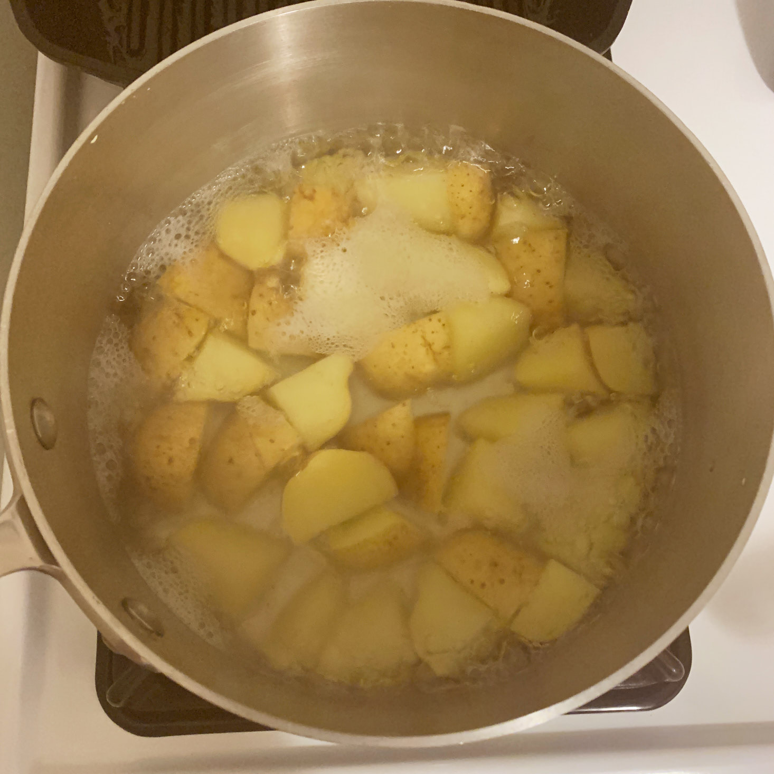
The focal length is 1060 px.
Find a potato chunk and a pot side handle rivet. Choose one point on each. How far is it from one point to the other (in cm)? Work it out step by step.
Potato chunk: pixel (230, 561), depth: about 32.2 cm
Pot side handle rivet: pixel (43, 423), depth: about 30.4 cm
Offset in the image plane: about 6.7 cm
Depth offset = 32.2 - 30.4 = 1.8 cm
Straight-line distance = sqrt(offset in the image plane^2 + depth offset^2) = sqrt(6.7^2 + 1.8^2) = 6.9 cm
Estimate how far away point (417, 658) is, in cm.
31.7
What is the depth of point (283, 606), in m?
0.322
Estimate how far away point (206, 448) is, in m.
0.332
